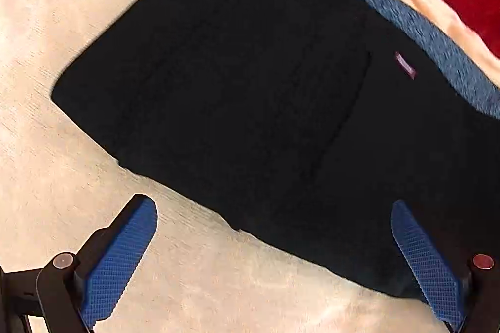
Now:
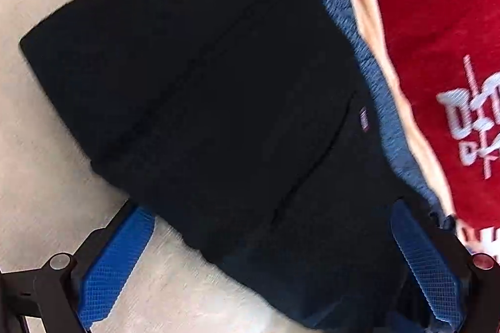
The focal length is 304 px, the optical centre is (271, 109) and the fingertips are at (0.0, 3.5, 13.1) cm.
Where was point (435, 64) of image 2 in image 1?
out of view
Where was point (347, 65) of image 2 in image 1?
[359, 17]
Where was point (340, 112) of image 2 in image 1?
[360, 63]
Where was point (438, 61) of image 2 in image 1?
out of view
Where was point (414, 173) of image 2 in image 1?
out of view
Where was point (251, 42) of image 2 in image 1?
[226, 35]
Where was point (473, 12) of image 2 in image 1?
out of view
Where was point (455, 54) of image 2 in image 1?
out of view
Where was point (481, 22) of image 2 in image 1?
out of view
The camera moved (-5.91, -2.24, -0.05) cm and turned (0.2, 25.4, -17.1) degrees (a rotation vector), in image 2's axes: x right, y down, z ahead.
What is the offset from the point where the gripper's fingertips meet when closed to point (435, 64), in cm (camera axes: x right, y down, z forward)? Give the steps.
Same point in image 1: out of view, so can't triangulate
Depth ≈ 28.5 cm
Right of the camera ≈ 17.3 cm
Down from the camera ≈ -4.8 cm
Offset = (right, down, depth) - fingertips = (17.3, -4.8, 28.5) - (0.0, 3.5, 13.1) = (17.3, -8.3, 15.4) cm
Between the fingers? no
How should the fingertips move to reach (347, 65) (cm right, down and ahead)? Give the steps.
Same point in image 1: (359, 17)
Lens distortion: small
With the camera's turn undone = (359, 17) rotated by (-0.2, -25.4, 17.1) degrees = (245, 31)
Parallax in x = 245 - 347 = -102 px
Pixels from centre = 245 - 271 = -26 px
Depth = (focal length × move right - pixels from centre × move ahead) / parallax = (304 × (-5.91) - (-26) × (-0.05)) / (-102) = (-1796.64 - 1.3) / (-102) = -1797.94 / (-102) = 17.6 cm
Right of the camera = (x - centre x) × depth / focal length = (347 - 271) × 17.6 / 304 = 4.4 cm
Down from the camera = (y - centre y) × depth / focal length = (65 - 109) × 17.6 / 304 = -2.5 cm
Offset = (right, down, depth) - fingertips = (4.4, -2.5, 17.6) - (0.0, 3.5, 13.1) = (4.4, -6.0, 4.5) cm
Between the fingers? no
